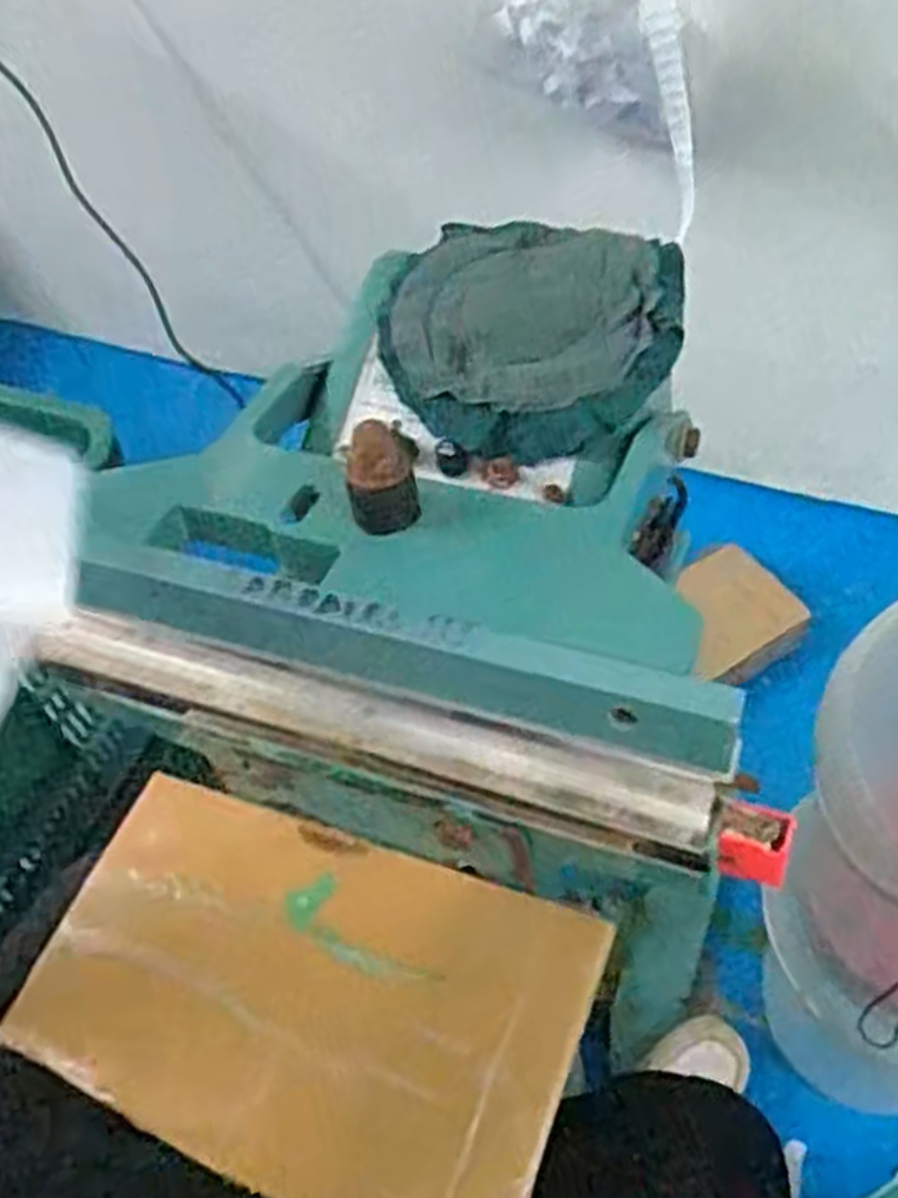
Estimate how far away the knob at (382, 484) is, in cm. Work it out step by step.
Edges: (373, 419), (387, 535)
True size ≈ 5.3 cm
Size in the image = sqrt((387 - 373)^2 + (535 - 419)^2) = 117 px
Focal length ≈ 1030 px
Depth = focal length * true size / size in the image = 1030 * 5.3 / 117 = 46.7 cm
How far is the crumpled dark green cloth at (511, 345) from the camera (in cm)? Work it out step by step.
Edges: (378, 341), (684, 341)
True size ≈ 16.6 cm
Size in the image = 684 - 378 = 306 px
Depth = focal length * true size / size in the image = 1030 * 16.6 / 306 = 55.9 cm
